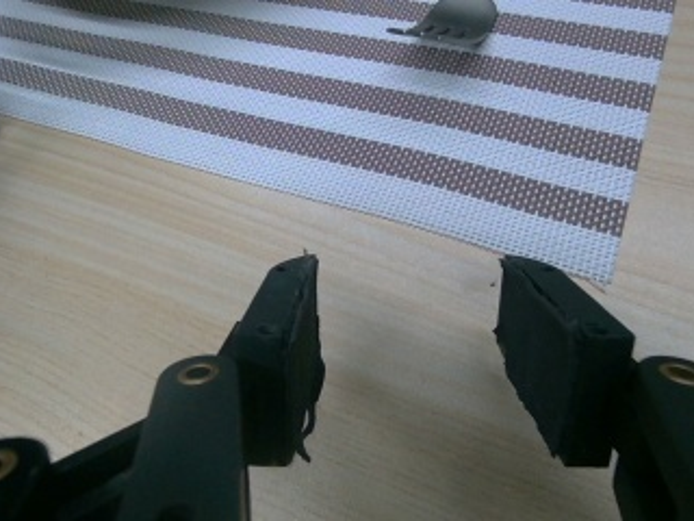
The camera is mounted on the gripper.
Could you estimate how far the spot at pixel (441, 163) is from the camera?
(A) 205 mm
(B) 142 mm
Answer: B
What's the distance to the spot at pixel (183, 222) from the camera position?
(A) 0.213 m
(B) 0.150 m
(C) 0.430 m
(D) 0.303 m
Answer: B
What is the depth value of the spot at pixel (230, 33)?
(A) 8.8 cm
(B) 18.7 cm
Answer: B
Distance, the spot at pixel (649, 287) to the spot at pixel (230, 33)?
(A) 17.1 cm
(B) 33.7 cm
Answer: A
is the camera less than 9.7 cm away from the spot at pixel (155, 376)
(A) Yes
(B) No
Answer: B
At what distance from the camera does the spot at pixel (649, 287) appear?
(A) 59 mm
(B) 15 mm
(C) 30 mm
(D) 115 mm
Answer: D
